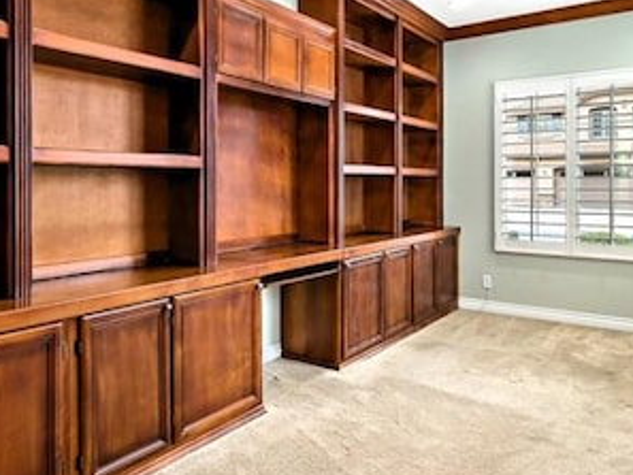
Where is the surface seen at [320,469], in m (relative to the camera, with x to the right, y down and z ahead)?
(0.01, 1.03, 2.82)

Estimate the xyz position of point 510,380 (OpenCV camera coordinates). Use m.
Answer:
(1.24, 0.90, 4.07)

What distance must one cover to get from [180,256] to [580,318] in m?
3.89

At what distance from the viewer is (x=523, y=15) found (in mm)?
5512

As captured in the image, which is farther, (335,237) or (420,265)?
(420,265)

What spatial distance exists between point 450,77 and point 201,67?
12.1 feet

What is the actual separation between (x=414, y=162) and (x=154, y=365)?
158 inches

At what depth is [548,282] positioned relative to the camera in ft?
18.7

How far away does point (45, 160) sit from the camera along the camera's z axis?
233cm

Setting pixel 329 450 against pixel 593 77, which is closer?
pixel 329 450

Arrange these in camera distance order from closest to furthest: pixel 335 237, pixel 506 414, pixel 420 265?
1. pixel 506 414
2. pixel 335 237
3. pixel 420 265

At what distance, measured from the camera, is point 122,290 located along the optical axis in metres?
2.48

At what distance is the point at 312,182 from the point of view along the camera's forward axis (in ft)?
14.3

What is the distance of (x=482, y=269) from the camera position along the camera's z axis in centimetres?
601

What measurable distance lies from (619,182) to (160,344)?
14.0ft

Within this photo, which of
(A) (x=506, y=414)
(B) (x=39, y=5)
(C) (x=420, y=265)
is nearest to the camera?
(B) (x=39, y=5)

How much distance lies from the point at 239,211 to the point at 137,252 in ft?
3.08

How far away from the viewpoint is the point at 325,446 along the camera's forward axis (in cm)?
306

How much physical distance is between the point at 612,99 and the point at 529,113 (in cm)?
68

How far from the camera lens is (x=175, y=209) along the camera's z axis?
10.7ft

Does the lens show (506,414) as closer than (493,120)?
Yes

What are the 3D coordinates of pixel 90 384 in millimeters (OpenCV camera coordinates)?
(-912, 577, 2394)

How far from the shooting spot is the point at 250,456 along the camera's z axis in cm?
291
